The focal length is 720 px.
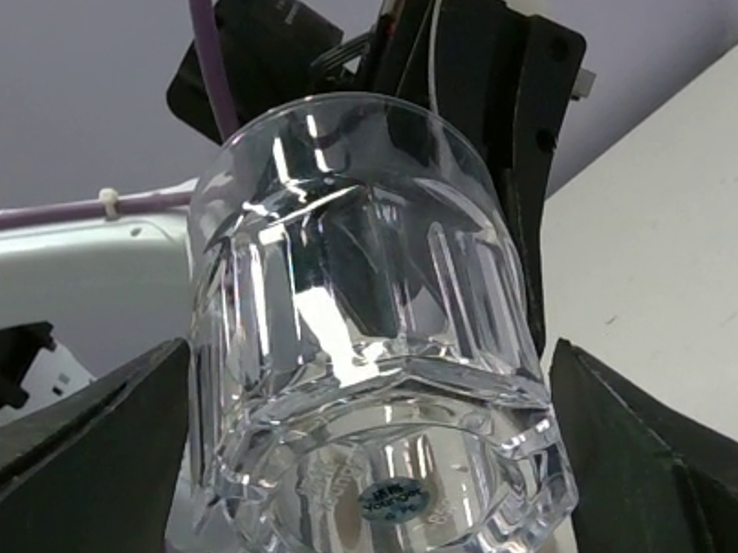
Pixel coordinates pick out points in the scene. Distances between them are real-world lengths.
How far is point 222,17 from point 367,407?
0.717 ft

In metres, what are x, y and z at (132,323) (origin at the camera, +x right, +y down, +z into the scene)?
(-0.263, 0.052, 0.813)

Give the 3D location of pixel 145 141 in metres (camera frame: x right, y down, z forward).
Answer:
(-0.226, -0.136, 0.735)

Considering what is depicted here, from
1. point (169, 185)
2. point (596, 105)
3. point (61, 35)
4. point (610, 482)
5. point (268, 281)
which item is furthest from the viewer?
point (596, 105)

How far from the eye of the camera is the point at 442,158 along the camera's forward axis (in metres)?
0.152

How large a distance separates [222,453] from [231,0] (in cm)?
21.8

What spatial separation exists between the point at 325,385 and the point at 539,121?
140 millimetres

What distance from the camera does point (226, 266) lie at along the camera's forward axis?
138mm

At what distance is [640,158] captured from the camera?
0.810 metres

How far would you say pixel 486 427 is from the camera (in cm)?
11.1

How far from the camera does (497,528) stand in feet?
0.399

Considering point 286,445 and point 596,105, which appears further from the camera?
point 596,105

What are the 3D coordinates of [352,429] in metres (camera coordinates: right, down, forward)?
(-0.002, 0.023, 0.110)

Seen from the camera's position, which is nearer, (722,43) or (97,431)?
(97,431)

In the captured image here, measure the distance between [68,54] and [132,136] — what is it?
0.095 m

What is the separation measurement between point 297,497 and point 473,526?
0.030 m

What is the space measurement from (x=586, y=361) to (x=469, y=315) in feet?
0.081

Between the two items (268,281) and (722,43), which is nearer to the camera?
(268,281)

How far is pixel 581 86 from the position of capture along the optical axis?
24.0 cm

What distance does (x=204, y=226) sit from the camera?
0.156 m

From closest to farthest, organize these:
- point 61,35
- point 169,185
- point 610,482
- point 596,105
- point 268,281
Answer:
point 610,482, point 268,281, point 61,35, point 169,185, point 596,105

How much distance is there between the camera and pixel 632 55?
34.11 inches

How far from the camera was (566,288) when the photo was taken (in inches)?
29.00
